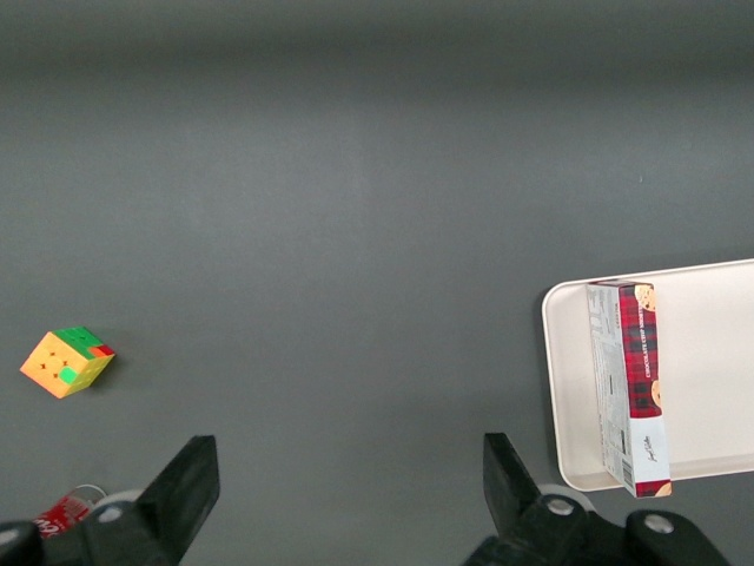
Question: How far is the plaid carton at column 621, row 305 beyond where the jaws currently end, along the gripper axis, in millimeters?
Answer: 330 millimeters.

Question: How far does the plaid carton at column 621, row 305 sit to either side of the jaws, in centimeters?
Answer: 27.6 centimeters to the right.

